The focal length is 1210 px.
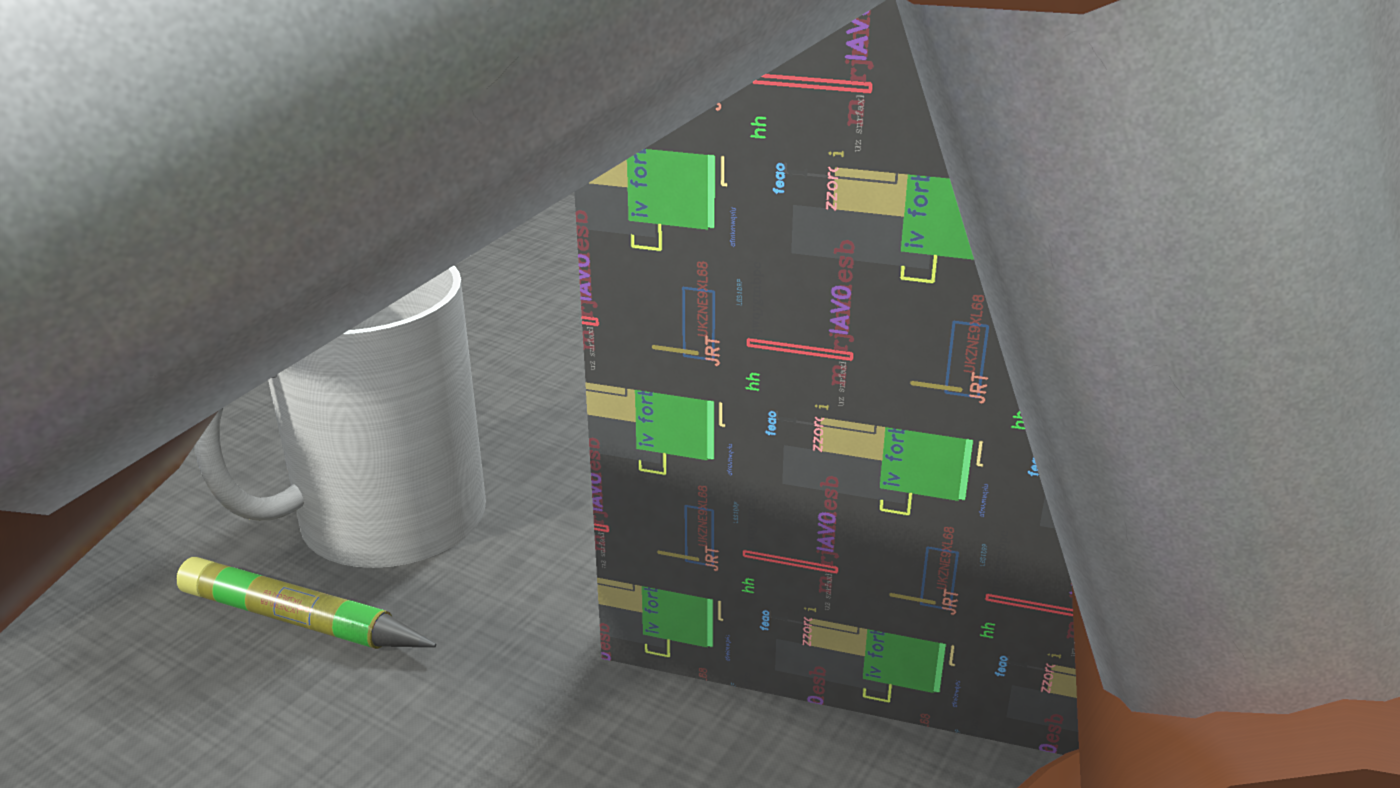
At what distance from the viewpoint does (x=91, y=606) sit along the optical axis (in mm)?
505

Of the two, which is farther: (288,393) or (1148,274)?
(288,393)

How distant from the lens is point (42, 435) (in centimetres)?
12.6

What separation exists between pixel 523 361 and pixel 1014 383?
0.458 metres

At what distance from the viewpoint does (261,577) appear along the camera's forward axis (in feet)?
1.632

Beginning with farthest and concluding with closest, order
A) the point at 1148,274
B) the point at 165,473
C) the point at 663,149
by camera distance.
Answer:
the point at 663,149
the point at 1148,274
the point at 165,473

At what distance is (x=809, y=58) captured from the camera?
335 mm

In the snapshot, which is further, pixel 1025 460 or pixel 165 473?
pixel 1025 460

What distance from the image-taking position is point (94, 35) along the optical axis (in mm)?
113

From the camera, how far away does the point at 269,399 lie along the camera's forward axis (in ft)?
2.134

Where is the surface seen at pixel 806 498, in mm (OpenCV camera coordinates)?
(36, 35, 409)

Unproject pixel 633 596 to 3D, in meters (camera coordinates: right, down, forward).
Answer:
(-0.025, 0.076, 0.454)

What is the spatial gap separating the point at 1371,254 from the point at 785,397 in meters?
0.205

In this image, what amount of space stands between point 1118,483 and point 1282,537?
0.031m

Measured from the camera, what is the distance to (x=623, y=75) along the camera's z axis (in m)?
0.147

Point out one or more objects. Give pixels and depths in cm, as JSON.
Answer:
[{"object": "mug", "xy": [375, 437], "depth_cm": 49.4}]

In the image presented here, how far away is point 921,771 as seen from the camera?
0.427 meters

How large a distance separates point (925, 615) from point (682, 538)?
0.089 metres
